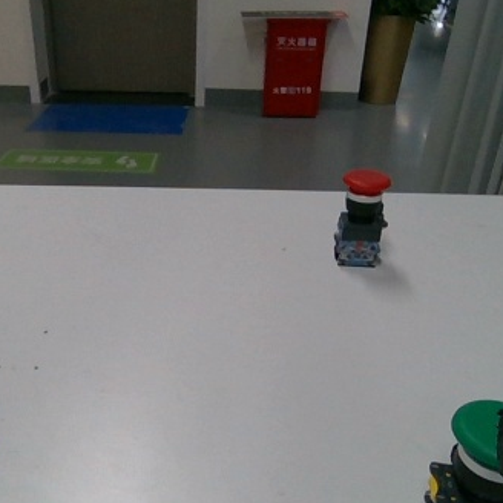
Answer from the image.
**Sideways, where's the green-capped button at column 474, row 488 compared to the fingertips?**
Maybe 0.111 metres to the right.

**wrist view, fingers at the green-capped button at column 474, row 488, up or down?**
Down from the camera's view.

**What is the lateral distance, with direction, from the gripper tips to the red-capped button at column 364, row 216?**
0.137 metres to the right.

**Tell me how much farther the gripper must advance to line up with the red-capped button at column 364, row 216.**
0.380 metres more.

